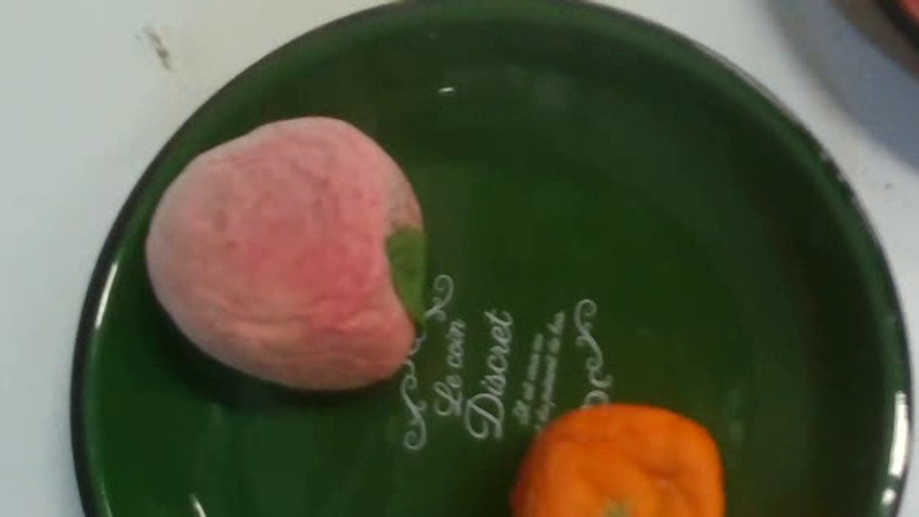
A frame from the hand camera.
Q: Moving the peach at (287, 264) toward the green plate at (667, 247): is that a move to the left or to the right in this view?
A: right
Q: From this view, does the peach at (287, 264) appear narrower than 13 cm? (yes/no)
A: yes
